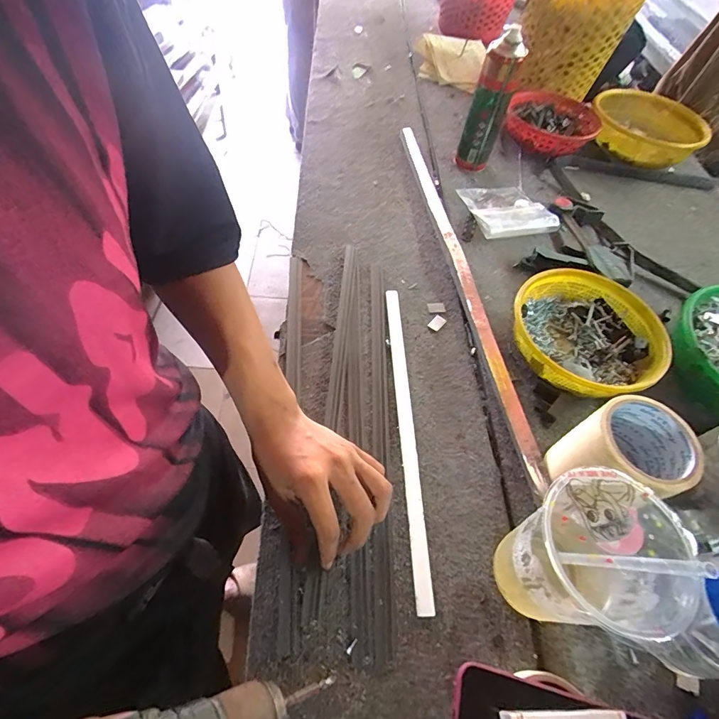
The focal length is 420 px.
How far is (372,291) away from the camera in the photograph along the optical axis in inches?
24.11

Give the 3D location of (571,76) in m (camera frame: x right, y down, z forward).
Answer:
(0.475, -0.634, 0.936)

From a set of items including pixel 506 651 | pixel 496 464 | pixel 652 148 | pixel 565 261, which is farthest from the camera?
pixel 652 148

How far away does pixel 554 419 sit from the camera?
49.4cm

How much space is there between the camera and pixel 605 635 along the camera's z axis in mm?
389

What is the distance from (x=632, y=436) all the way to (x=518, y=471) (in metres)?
0.120

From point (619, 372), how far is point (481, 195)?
1.331 feet

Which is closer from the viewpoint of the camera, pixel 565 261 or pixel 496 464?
pixel 496 464

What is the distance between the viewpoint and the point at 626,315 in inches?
21.95

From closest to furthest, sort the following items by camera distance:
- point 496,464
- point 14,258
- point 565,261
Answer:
point 14,258
point 496,464
point 565,261

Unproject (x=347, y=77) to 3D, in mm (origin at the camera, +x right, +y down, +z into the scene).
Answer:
(-29, -691, 1024)

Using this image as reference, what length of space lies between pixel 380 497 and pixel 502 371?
0.243 meters

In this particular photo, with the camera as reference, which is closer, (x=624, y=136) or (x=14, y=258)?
(x=14, y=258)

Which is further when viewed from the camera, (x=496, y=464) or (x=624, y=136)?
(x=624, y=136)

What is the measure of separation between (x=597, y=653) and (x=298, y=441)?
335mm

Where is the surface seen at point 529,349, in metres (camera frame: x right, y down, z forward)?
(0.207, -0.012, 0.509)

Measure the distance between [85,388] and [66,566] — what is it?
0.103 m

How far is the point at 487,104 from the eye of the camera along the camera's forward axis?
732mm

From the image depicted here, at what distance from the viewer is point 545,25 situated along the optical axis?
2.844ft

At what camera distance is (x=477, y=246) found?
2.222 feet

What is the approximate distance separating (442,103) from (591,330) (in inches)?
29.17

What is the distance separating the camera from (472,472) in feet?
1.519

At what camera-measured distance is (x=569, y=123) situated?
2.823 ft
